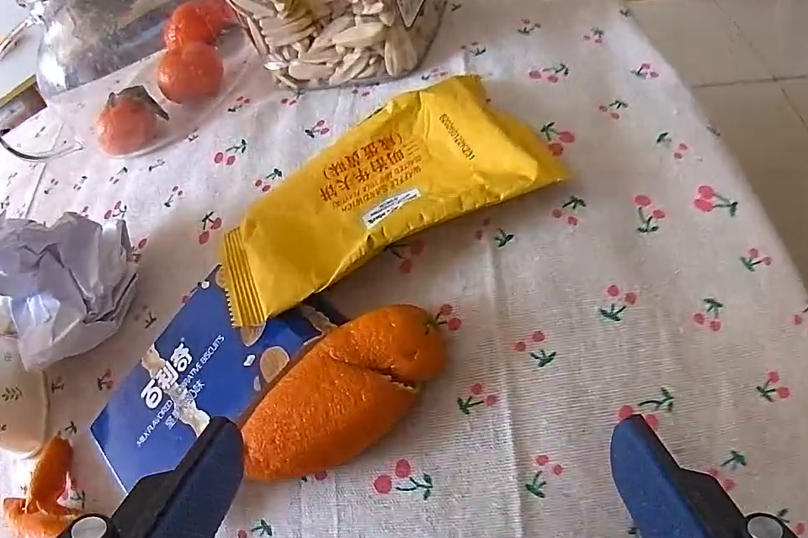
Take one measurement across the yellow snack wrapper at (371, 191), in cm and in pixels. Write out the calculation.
Actual size ≈ 12.7 cm
Edge pixels: (221, 265), (518, 119)
Size in pixels = √((518 - 221)² + (265 - 119)²) = 331 px
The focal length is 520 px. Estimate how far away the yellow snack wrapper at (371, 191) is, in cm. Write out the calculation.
Distance = focal length · actual size / size in pixels = 520 · 12.7 / 331 = 20.0 cm
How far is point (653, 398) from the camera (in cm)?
14.9
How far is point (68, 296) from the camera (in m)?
0.185
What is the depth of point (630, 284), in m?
0.167
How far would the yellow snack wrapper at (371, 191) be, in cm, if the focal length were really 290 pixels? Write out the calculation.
Distance = focal length · actual size / size in pixels = 290 · 12.7 / 331 = 11.1 cm
